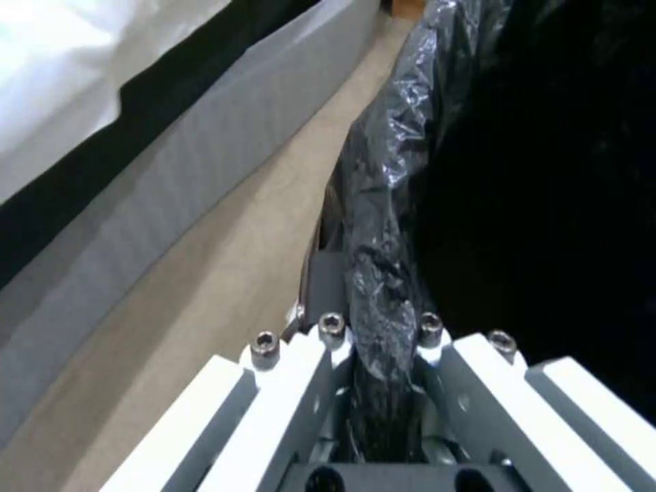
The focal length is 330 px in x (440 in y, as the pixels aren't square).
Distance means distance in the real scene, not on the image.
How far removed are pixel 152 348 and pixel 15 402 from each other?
168 millimetres

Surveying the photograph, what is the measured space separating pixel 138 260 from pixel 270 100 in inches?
13.57

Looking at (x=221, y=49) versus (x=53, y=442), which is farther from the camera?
(x=221, y=49)

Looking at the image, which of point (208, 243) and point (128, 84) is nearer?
point (128, 84)

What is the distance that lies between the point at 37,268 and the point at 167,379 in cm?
19.8

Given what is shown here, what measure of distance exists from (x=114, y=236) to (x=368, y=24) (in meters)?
0.794

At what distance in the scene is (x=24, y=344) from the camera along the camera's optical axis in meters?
0.431

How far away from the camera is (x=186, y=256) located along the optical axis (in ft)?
2.017

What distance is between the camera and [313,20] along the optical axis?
73.3cm

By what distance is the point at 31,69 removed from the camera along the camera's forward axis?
0.274 meters

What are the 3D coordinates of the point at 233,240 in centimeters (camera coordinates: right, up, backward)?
(-18.1, 0.7, -64.0)

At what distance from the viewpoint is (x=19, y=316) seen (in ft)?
1.363

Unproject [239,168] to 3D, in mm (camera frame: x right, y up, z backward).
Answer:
(-184, 120, -696)

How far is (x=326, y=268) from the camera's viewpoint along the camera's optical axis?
4.52 inches

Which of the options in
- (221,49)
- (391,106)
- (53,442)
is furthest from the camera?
(221,49)

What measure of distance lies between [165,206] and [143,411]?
0.249 m

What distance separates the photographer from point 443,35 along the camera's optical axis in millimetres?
136

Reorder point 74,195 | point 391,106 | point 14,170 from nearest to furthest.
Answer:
point 391,106
point 14,170
point 74,195

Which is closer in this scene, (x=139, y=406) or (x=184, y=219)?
(x=139, y=406)

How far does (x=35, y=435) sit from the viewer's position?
0.452 m

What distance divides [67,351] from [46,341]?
41mm

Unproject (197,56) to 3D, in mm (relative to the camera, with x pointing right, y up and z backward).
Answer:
(-201, 219, -513)

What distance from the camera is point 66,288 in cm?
46.2
